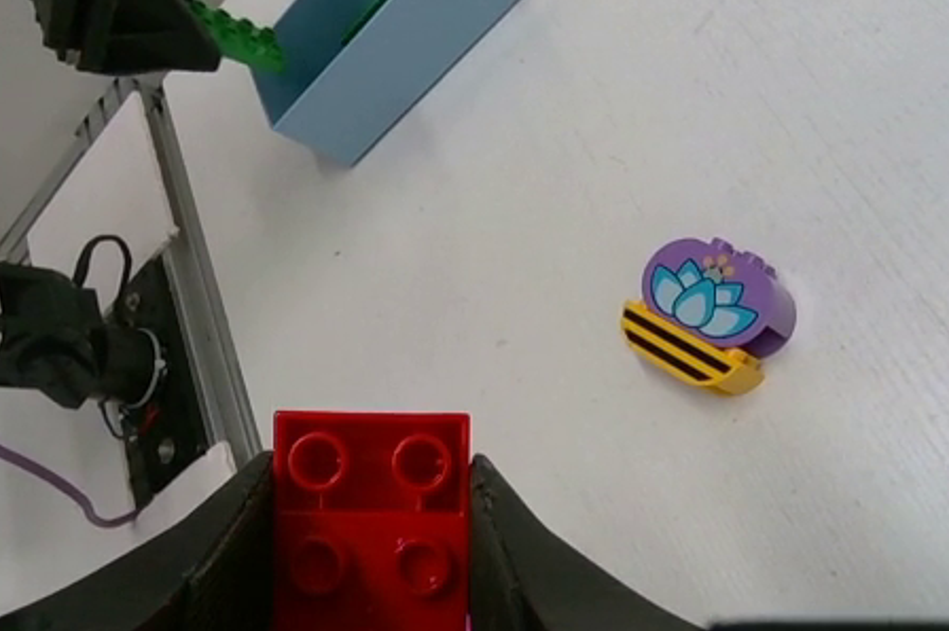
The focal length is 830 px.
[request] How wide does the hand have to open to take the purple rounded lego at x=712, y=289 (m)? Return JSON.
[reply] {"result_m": 0.041}
